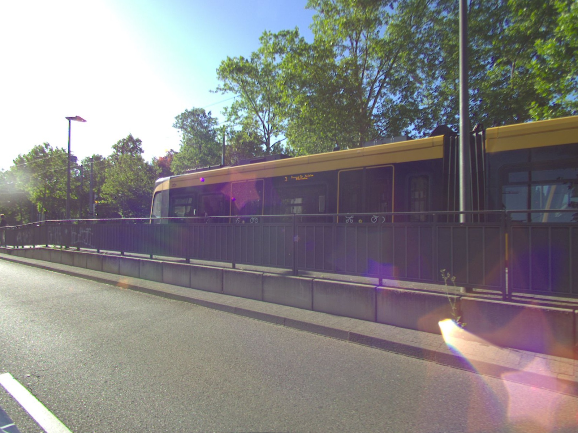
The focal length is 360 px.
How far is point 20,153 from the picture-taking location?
44.6 m

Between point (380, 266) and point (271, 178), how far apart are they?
6.62m

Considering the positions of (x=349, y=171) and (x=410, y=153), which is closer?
(x=410, y=153)

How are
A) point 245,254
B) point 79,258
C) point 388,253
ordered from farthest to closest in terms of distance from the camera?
point 79,258 → point 245,254 → point 388,253

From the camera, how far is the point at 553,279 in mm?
3792

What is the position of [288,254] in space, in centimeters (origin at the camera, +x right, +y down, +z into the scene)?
(-2, 58, 577)

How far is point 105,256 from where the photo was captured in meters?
9.33

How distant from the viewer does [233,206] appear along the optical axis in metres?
12.8

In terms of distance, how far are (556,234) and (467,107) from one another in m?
1.68

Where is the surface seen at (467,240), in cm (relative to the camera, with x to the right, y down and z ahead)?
(204, 27, 429)

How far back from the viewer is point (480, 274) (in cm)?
420

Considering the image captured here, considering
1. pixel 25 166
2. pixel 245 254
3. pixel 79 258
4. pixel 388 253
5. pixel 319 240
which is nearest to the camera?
pixel 388 253

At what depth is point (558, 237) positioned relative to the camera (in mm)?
3797

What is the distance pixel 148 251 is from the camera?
830cm

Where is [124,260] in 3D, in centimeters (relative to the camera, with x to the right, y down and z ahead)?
(-410, 107, 870)

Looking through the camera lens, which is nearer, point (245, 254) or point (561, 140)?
point (245, 254)

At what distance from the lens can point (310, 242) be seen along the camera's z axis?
5.57 m

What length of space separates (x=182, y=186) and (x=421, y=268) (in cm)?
1100

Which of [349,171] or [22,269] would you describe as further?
[22,269]

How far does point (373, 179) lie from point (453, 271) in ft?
16.1

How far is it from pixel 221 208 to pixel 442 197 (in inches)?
278

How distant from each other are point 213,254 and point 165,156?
220 feet

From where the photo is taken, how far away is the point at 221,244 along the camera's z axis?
268 inches
